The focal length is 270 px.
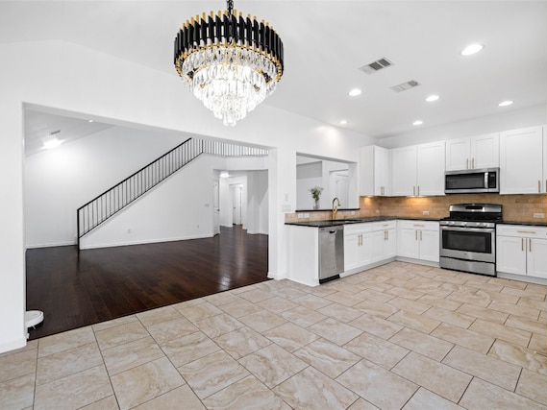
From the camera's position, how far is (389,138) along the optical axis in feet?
21.8

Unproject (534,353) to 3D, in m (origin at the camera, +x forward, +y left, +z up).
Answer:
(2.40, -2.24, -1.28)

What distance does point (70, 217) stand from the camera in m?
7.60

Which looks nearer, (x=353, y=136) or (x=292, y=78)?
(x=292, y=78)

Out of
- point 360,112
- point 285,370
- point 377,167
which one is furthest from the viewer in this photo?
point 377,167

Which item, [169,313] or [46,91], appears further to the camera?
[169,313]

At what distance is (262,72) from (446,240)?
484 centimetres

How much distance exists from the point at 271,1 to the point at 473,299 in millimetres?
4206

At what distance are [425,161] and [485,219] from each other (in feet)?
4.98

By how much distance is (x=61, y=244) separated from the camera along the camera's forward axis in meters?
7.47

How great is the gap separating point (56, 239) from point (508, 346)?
32.0 ft

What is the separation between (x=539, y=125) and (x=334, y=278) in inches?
170

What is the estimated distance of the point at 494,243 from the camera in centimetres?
467

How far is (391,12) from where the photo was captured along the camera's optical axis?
87.7 inches

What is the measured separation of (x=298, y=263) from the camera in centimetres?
438

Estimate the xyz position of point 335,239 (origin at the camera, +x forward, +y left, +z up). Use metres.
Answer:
(4.39, -0.99, -0.57)

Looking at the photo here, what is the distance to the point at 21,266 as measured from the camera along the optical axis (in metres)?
2.33

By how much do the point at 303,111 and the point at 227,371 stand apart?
13.2 ft

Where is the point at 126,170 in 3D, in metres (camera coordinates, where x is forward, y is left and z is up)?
(8.73, 4.99, 1.17)

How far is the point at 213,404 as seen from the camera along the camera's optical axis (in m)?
1.71

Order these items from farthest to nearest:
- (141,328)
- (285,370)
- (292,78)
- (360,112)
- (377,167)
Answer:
1. (377,167)
2. (360,112)
3. (292,78)
4. (141,328)
5. (285,370)

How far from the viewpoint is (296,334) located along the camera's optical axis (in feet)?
8.65
